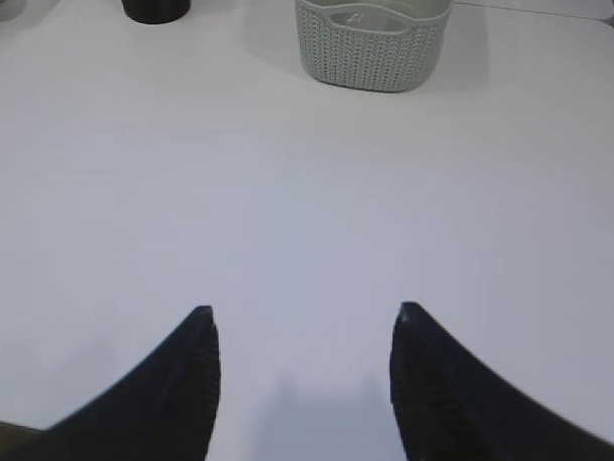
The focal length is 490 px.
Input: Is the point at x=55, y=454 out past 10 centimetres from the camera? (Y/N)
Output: N
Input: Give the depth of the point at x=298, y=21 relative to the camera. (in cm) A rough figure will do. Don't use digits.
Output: Forty-eight centimetres
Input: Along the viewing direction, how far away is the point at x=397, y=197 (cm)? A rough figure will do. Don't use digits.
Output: Forty-three centimetres
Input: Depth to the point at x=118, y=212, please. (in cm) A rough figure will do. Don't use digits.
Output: Forty-one centimetres
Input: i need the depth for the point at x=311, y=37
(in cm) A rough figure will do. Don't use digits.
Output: Forty-seven centimetres
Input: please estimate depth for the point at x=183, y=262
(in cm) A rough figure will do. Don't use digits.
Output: Thirty-nine centimetres
